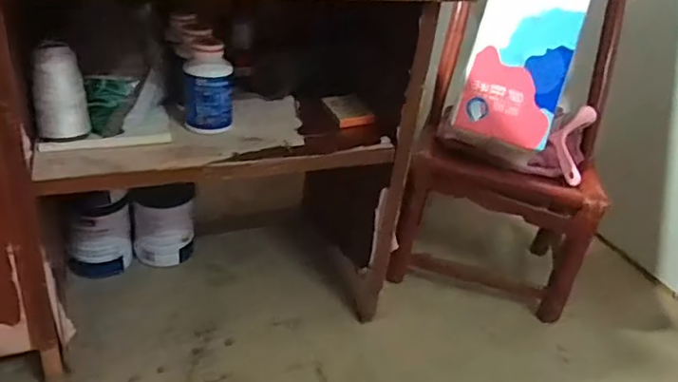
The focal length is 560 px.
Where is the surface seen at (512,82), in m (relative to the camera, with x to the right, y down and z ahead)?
(0.314, -0.197, 1.023)

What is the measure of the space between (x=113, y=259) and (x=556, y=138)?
0.931 m

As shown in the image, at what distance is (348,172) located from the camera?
1356 millimetres

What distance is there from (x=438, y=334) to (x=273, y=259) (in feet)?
1.332

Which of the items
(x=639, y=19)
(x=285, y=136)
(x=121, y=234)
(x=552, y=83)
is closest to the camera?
(x=285, y=136)

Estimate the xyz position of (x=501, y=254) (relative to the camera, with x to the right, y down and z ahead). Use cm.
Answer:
(37.6, 14.6, 130.3)

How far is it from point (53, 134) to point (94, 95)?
0.274ft

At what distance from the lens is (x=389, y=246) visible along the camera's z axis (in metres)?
1.037

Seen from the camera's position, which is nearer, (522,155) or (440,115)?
(522,155)

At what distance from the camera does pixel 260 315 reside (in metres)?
1.202

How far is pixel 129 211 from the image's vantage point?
116.4 cm

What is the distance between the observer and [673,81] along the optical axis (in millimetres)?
1228

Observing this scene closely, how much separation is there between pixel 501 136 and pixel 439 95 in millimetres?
227

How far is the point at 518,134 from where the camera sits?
1.033 metres

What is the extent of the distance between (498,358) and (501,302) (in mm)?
153

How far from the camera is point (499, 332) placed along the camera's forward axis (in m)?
1.217

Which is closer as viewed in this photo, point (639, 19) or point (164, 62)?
point (164, 62)

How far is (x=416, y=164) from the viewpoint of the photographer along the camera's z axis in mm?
1111

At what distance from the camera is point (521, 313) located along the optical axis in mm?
1246

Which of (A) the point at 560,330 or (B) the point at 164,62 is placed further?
(A) the point at 560,330

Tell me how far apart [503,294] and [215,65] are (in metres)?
0.831

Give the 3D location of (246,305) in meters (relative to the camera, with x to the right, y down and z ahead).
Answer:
(-0.201, 0.248, 1.224)

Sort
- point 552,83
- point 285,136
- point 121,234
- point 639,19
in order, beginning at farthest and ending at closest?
1. point 639,19
2. point 121,234
3. point 552,83
4. point 285,136
